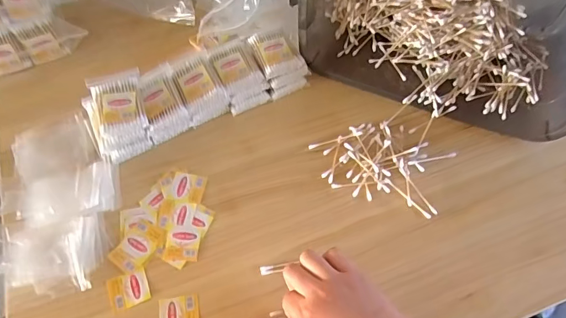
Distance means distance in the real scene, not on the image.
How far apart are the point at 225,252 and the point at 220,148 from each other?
0.143 m

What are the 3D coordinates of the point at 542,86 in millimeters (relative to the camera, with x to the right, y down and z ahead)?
(357, -100, 573)

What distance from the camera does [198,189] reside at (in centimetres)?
52.6

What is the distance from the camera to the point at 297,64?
57.1 centimetres

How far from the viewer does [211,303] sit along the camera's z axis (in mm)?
461

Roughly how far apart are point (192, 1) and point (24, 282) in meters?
0.444

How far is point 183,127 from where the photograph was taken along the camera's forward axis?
0.557 metres

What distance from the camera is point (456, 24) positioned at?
0.582 metres

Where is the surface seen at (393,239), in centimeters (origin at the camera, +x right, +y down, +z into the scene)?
(12.9, 9.4, 48.4)

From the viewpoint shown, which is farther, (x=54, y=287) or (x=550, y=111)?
(x=550, y=111)

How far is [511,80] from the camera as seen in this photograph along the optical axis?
573mm

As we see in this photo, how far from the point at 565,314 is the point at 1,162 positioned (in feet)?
3.006

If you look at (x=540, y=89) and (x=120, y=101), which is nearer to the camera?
(x=120, y=101)

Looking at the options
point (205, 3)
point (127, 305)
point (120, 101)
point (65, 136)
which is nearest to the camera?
point (127, 305)

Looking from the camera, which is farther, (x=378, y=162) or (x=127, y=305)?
(x=378, y=162)

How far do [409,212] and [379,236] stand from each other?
0.050 meters

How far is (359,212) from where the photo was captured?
50.2 centimetres

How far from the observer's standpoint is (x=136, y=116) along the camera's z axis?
1.676 feet

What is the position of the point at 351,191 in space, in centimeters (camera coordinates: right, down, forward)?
(8.4, 4.1, 51.3)

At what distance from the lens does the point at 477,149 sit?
54.3 centimetres

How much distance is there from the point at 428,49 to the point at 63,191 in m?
0.523

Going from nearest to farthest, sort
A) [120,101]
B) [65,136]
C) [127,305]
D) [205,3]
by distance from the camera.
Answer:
1. [127,305]
2. [120,101]
3. [65,136]
4. [205,3]

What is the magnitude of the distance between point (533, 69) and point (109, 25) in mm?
652
